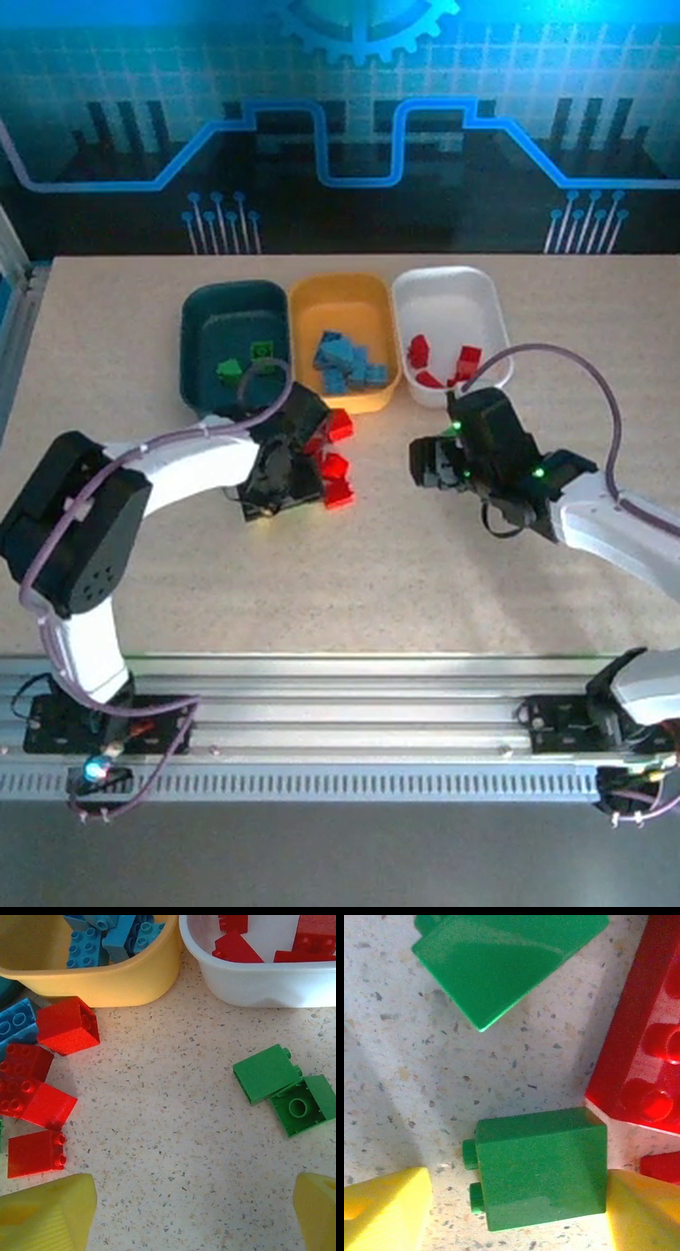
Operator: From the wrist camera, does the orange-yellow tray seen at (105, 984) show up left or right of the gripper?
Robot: Left
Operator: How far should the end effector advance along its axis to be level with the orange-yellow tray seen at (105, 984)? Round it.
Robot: ~6 in
